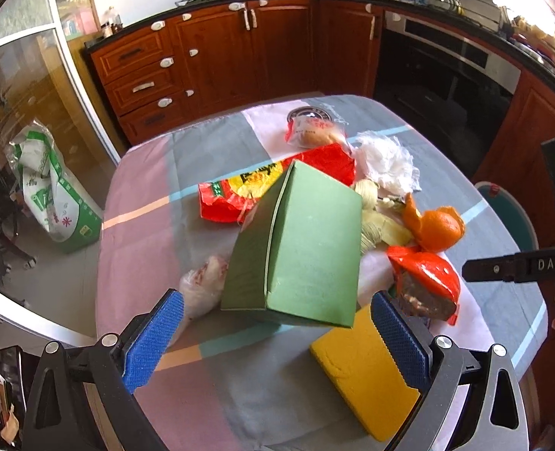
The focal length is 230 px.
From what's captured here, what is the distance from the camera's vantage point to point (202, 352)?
0.189 metres

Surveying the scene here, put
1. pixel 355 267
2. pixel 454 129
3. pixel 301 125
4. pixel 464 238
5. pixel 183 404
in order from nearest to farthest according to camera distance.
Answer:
pixel 355 267, pixel 183 404, pixel 464 238, pixel 301 125, pixel 454 129

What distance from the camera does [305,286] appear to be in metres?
0.118

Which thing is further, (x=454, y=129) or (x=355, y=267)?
(x=454, y=129)

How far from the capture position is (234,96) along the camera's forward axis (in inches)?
47.21

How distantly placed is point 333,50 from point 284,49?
0.278 metres

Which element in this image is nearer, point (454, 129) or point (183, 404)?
point (183, 404)

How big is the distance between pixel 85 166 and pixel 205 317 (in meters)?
1.020

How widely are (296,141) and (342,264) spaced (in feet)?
0.786

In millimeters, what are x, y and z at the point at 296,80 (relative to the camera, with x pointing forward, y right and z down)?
(1244, 117, -898)

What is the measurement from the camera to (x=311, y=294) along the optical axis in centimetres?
11.7

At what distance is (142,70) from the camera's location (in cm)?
84.3

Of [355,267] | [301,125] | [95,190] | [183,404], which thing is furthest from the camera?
[95,190]

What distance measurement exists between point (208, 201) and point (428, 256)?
0.245 meters

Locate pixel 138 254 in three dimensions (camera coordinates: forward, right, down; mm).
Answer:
(253, -173, 36)

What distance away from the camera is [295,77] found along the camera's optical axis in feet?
4.015

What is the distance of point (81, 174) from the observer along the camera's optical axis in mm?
762

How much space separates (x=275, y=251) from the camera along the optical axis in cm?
11.9

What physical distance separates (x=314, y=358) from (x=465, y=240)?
245 millimetres

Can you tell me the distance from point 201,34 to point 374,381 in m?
1.355

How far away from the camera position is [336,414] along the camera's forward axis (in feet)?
0.489

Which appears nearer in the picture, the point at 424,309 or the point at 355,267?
the point at 355,267

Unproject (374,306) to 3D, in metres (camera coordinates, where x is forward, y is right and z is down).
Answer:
(0.104, 0.048, 0.040)
